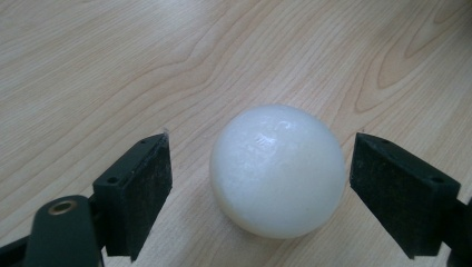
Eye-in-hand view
- How wide is the white ball @ (277, 174), so I know how far to open the claw?
- 6.1 cm.
